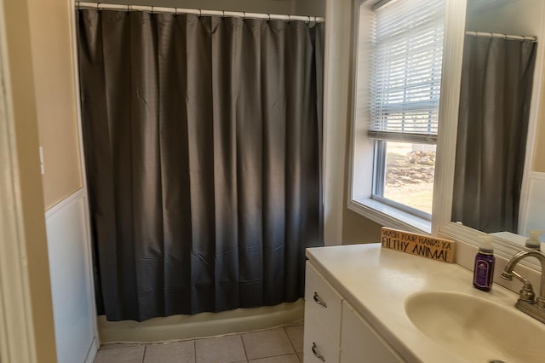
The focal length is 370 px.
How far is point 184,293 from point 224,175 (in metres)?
0.79

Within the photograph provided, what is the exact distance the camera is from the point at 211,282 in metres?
2.32

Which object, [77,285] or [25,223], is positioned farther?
[77,285]

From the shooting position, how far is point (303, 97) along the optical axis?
2309 millimetres

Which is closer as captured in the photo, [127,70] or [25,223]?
[25,223]

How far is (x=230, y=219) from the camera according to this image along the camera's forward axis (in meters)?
2.26

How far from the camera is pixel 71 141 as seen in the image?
1.92 metres

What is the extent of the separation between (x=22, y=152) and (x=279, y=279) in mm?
2050

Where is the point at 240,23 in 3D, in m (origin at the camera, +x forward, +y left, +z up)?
(2.12, 0.19, 0.92)

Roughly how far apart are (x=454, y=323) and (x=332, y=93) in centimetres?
154

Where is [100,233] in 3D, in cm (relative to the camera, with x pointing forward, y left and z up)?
(212, 100, -30)

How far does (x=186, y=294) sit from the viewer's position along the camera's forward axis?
2299mm

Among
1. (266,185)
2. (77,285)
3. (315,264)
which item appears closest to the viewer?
(315,264)

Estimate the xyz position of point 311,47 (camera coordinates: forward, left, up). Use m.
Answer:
(2.27, -0.24, 0.83)

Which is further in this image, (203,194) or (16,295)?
(203,194)

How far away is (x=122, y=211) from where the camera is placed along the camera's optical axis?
2162 millimetres

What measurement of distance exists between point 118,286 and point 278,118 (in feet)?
4.61

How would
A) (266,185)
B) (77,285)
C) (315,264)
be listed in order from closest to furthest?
(315,264) < (77,285) < (266,185)

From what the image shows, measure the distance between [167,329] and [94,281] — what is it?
539 mm

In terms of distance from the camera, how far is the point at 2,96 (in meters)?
0.50

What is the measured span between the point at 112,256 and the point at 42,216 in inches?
66.3

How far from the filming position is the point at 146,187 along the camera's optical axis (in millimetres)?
2137

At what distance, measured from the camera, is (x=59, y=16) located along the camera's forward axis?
5.76 feet
